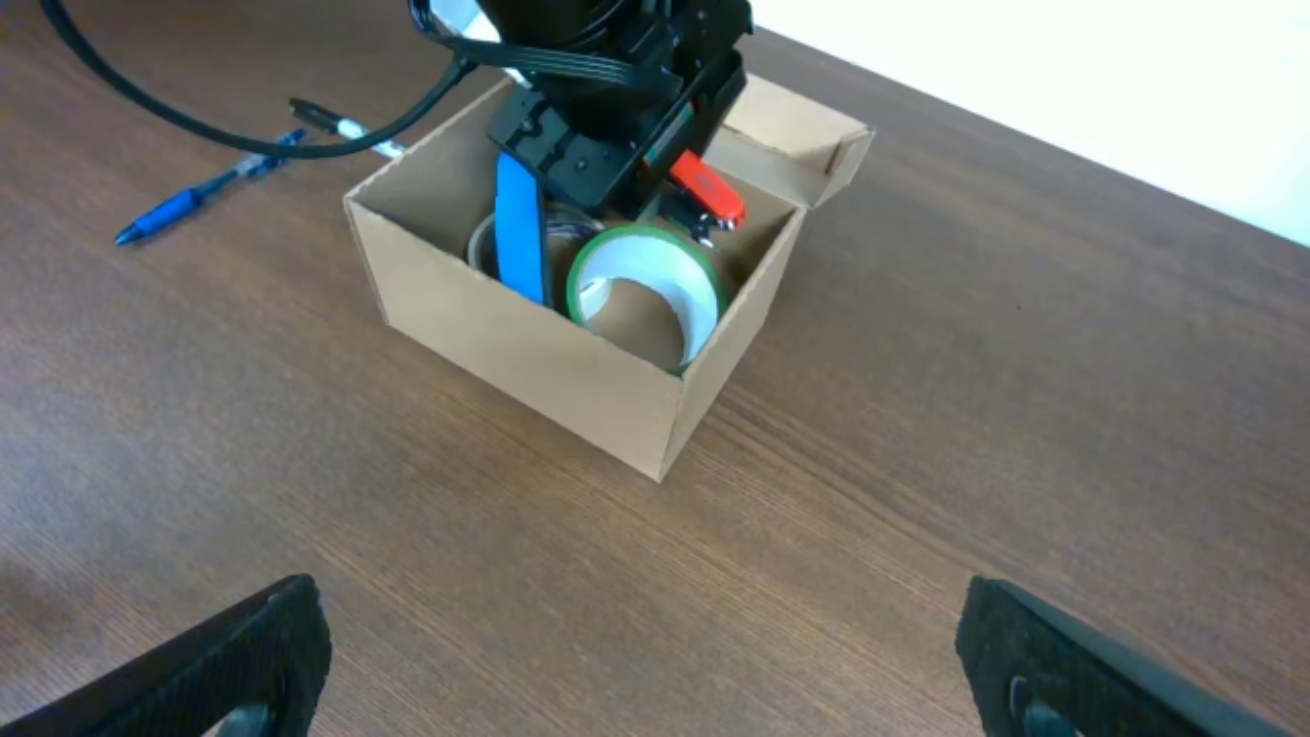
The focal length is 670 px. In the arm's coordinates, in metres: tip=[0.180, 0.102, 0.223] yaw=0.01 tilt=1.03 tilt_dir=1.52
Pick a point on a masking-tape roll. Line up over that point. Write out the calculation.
Masking-tape roll: at (639, 254)
Where the gripper would land: below the image
Error right in the image ≈ 0.011 m
Error up in the image ≈ 0.238 m
Image right, in the arm's axes = (cos(yaw), sin(yaw)) = (cos(0.01), sin(0.01)) = (1.000, 0.010)
Image up, in the arm's axes = (-sin(yaw), cos(yaw)) = (-0.010, 1.000)
Move = error right * image right + error up * image up = 0.011 * (1.000, 0.010) + 0.238 * (-0.010, 1.000) = (0.009, 0.238) m
Goal = tip + move = (0.180, 0.102) + (0.009, 0.238) = (0.189, 0.340) m
Length of the move = sqrt(0.009^2 + 0.238^2) = 0.238 m
Already lined up (within 0.02 m)? 0.238 >= 0.02, so no
